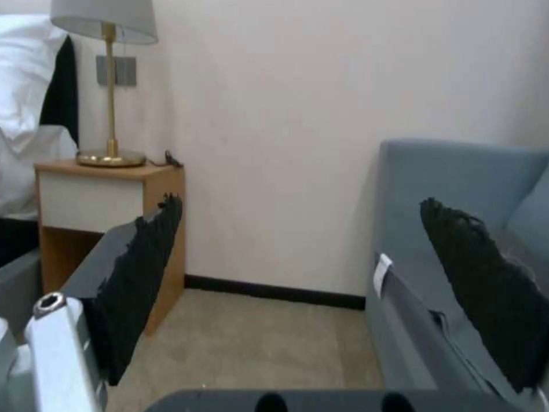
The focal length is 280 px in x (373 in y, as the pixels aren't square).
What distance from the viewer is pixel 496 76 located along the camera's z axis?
3.505 feet

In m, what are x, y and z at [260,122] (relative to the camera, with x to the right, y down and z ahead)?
(-0.057, -0.264, 1.190)

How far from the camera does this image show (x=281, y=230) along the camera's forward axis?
124.1cm

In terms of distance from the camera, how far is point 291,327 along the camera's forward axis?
3.623ft

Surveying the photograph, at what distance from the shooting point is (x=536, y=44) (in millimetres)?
1038

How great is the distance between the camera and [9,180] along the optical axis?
0.924 metres

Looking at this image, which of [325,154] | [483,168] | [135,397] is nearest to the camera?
[135,397]

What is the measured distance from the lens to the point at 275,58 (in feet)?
3.773

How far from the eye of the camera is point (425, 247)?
993 mm

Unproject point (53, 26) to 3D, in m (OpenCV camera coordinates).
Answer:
(-0.895, -0.545, 1.136)

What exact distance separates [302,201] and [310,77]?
1.265ft

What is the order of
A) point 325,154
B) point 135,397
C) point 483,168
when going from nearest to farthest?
point 135,397, point 483,168, point 325,154

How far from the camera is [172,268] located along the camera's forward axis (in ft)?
3.809

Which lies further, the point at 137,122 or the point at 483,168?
the point at 137,122

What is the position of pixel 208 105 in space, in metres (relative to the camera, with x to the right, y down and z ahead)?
(-0.281, -0.322, 1.203)

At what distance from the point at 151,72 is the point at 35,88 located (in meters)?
0.414

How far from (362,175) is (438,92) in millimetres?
376

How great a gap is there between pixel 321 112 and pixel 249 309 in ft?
2.252

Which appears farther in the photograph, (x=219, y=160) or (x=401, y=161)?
(x=219, y=160)

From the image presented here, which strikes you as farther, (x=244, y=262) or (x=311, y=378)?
(x=244, y=262)

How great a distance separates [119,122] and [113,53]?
0.219 metres

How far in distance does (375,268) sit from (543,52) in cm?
88.3

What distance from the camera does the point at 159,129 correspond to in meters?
1.238
